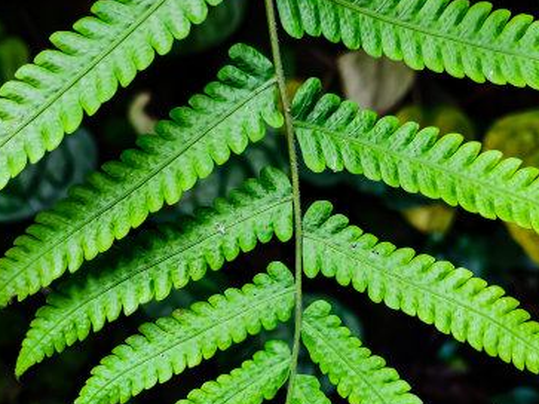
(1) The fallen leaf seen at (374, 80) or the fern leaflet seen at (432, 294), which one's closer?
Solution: the fern leaflet
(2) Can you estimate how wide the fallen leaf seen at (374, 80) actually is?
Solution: ~1 inch
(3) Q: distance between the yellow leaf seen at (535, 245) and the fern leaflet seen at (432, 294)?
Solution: ~4 inches
